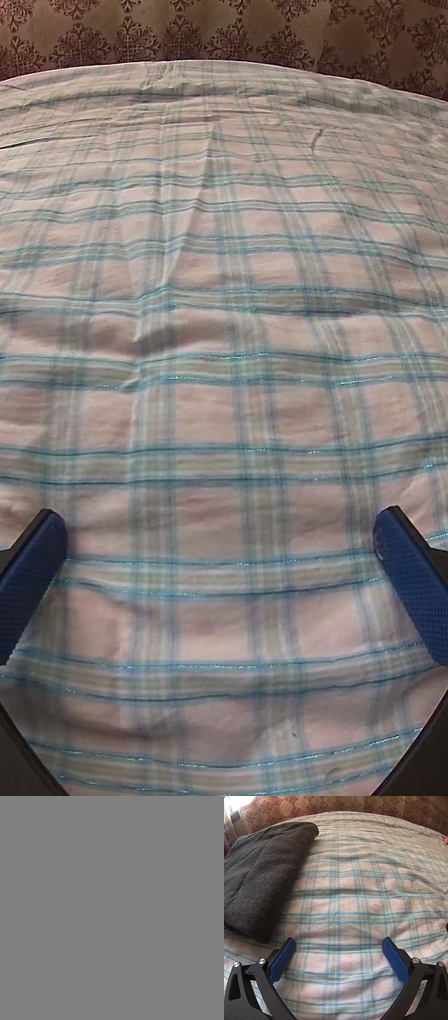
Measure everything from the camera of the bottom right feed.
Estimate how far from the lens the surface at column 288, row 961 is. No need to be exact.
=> 9 centimetres.
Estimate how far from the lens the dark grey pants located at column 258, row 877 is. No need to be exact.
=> 11 centimetres.
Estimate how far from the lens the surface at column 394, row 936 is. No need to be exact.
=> 11 centimetres.
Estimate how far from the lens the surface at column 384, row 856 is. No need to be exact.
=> 17 centimetres.
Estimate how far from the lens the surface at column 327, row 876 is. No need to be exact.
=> 16 centimetres.
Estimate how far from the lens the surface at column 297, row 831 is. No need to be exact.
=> 17 centimetres.
